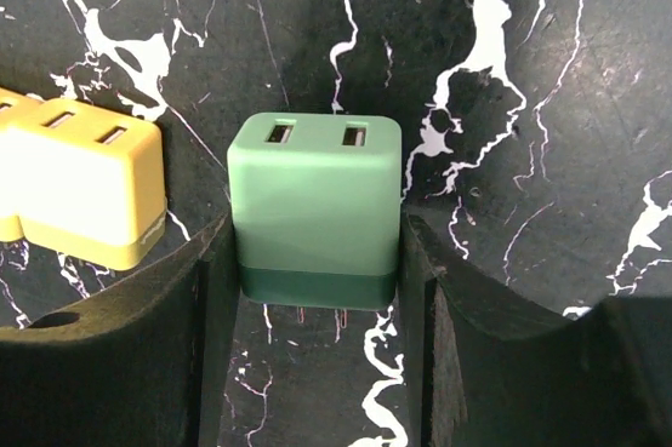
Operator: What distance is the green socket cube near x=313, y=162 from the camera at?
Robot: 117 mm
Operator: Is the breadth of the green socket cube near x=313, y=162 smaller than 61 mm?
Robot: yes
